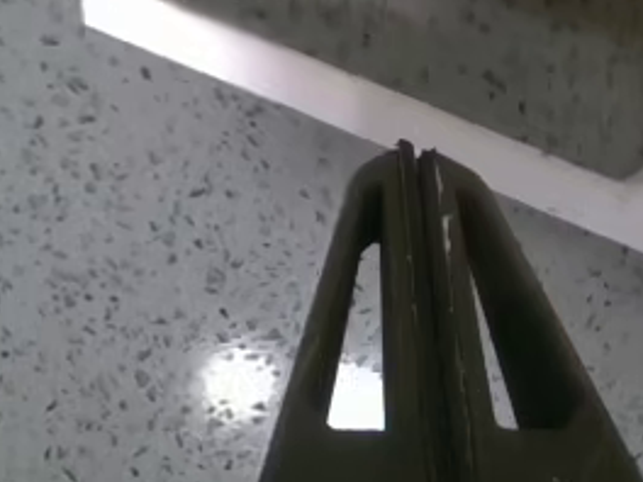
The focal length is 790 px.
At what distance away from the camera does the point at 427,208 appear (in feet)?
0.354

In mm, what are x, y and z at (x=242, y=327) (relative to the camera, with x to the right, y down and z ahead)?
(-21, 23, 217)

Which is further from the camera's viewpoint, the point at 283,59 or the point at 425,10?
the point at 425,10

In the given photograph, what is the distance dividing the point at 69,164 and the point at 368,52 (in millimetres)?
87

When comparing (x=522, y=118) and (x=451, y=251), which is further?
(x=522, y=118)

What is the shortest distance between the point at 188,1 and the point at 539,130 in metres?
0.097

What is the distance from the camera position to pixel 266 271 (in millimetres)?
214

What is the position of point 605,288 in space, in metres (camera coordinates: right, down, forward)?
(0.073, 0.012, 0.202)

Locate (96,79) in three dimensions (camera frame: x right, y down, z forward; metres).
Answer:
(-0.060, -0.044, 0.214)

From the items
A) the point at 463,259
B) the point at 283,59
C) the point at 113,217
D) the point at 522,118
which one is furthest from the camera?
the point at 113,217

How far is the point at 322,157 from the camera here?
0.208 metres

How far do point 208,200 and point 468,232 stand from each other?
11.6 centimetres

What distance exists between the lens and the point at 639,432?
0.675ft

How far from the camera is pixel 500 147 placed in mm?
160

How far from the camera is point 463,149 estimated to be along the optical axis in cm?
16.1

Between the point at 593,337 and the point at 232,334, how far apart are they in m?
0.096

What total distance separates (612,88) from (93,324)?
152 mm

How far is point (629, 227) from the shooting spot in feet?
0.517

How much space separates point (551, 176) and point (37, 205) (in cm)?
14.0

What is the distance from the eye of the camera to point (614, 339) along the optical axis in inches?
7.99

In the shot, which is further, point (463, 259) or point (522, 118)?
point (522, 118)

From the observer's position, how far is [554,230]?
0.202 meters

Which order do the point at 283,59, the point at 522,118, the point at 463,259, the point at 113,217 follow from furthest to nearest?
the point at 113,217, the point at 522,118, the point at 283,59, the point at 463,259
